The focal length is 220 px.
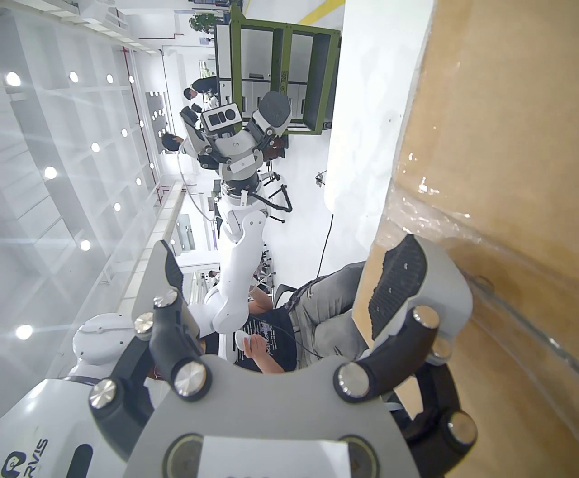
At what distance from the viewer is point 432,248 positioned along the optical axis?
0.256 feet

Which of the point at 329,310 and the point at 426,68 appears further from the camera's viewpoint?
the point at 329,310

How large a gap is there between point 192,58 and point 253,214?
21.391 ft

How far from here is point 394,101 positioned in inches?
12.54

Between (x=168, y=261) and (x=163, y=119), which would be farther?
(x=163, y=119)

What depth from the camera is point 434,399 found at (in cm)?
6.4

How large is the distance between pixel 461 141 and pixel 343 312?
89.8cm

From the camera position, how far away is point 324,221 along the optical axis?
203.7 cm

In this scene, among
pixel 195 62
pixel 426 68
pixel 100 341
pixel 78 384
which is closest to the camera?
pixel 426 68

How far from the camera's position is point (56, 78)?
11.129 feet

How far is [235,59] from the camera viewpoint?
1.327m

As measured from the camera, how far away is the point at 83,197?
155.18 inches

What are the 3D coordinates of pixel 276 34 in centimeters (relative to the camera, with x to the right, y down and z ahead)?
(-4.1, -121.9, 128.5)

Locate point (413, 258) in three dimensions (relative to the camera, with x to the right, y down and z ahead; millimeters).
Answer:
(48, 10, 77)

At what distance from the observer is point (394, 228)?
0.434ft

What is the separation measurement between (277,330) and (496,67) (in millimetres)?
946

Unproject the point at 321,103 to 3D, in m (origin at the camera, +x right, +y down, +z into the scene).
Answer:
(0.270, -0.878, 1.472)

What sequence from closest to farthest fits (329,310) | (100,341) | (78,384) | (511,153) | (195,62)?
(511,153)
(78,384)
(100,341)
(329,310)
(195,62)

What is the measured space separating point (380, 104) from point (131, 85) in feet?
23.632

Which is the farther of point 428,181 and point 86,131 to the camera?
point 86,131

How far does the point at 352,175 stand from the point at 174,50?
6688 mm

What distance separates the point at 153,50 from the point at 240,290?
6.951 meters

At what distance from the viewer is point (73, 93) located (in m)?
3.748
